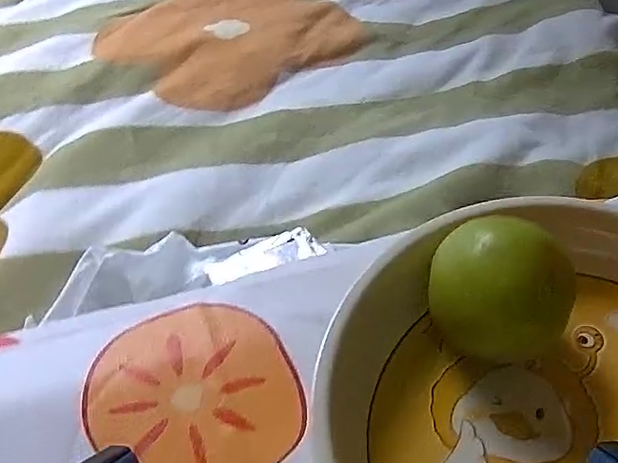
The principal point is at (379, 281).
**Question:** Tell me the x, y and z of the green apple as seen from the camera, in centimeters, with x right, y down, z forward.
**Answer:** (4.8, -0.2, 24.4)

